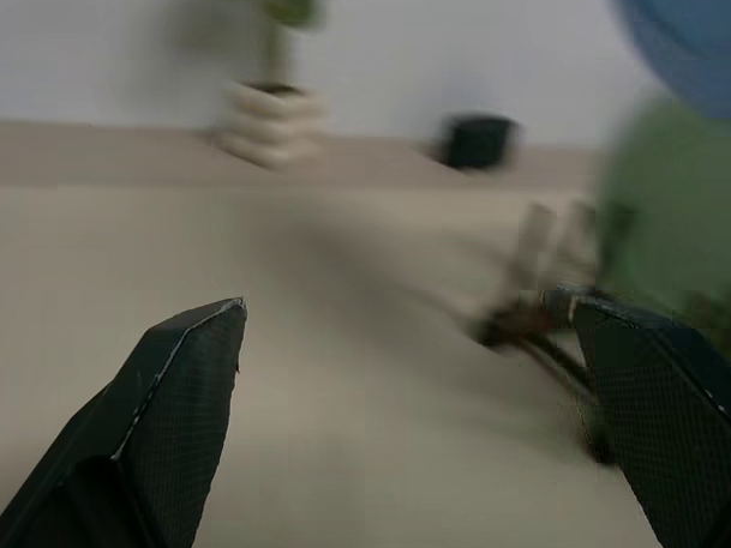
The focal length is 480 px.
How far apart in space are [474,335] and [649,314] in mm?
235

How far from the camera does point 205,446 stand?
0.079 meters

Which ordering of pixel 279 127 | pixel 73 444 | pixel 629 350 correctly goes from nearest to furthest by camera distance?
pixel 73 444
pixel 629 350
pixel 279 127

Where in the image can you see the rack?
(544, 283)

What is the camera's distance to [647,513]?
77 mm

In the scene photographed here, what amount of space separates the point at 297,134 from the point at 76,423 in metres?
0.509

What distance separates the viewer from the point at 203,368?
78 millimetres

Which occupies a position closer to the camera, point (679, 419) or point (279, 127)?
point (679, 419)

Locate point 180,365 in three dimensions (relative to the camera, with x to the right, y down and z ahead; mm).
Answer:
(-28, 14, 70)

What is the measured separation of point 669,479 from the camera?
0.071 m

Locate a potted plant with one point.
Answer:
(268, 121)

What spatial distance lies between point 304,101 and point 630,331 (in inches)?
19.81

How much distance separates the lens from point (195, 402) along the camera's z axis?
2.94 inches

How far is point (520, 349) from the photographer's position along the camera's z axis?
30.9 cm

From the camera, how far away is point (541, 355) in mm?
309

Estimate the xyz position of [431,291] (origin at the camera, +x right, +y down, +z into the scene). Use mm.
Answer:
(49, 13, 350)

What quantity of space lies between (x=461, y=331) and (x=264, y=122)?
0.359 metres

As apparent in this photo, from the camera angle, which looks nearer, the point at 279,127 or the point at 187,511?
the point at 187,511

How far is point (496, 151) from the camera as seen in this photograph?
663 millimetres
